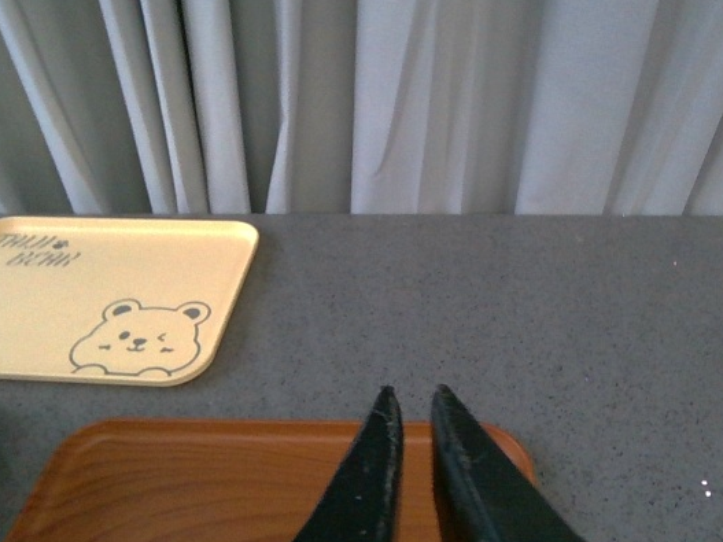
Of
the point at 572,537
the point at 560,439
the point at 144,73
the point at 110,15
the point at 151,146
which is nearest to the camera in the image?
the point at 572,537

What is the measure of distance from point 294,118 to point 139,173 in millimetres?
200

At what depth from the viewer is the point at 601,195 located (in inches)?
22.84

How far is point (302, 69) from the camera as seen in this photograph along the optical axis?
0.53m

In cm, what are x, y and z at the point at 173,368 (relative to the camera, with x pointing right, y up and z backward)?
(-14.7, -7.6, -42.8)

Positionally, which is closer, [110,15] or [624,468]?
[624,468]

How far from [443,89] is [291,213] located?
0.712 ft

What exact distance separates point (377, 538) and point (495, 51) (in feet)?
1.73

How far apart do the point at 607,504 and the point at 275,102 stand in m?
0.46

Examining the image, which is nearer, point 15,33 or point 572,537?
point 572,537

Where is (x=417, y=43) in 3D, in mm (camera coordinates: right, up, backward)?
(49, 200, -481)

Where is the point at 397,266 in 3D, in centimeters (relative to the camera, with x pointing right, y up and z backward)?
(3.5, 0.4, -53.8)

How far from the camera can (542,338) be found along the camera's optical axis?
17.74 inches

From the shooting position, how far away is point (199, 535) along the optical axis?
317 mm

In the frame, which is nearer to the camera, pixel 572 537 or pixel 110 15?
pixel 572 537

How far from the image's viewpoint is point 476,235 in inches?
22.93

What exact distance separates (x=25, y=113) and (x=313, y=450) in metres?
0.49

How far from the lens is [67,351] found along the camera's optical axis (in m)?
0.45

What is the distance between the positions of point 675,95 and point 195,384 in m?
0.50

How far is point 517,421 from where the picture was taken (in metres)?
0.38

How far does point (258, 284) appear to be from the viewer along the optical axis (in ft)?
1.69

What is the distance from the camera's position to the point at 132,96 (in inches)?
21.22

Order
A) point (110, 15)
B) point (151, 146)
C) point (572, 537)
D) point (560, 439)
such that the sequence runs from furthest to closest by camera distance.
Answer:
point (151, 146) > point (110, 15) > point (560, 439) > point (572, 537)
